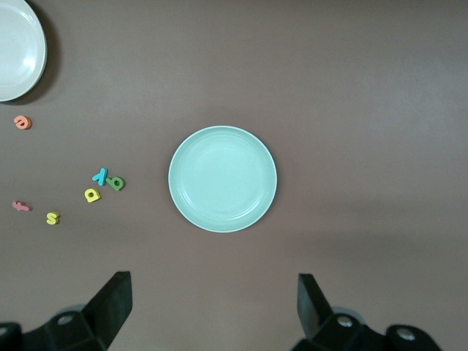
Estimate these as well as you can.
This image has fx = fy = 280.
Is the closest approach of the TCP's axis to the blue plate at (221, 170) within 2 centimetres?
No.

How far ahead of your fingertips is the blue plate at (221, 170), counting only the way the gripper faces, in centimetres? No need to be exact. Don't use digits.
Thirty-eight centimetres.

